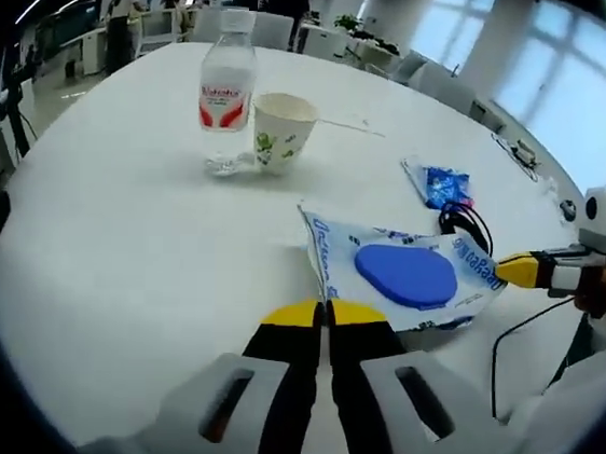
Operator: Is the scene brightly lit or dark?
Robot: Brightly lit
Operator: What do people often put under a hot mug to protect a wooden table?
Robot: A coaster
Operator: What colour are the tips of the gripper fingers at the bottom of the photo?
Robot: Yellow
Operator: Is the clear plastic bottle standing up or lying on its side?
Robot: Standing upright
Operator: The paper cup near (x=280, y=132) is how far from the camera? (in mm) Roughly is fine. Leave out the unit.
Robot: 222
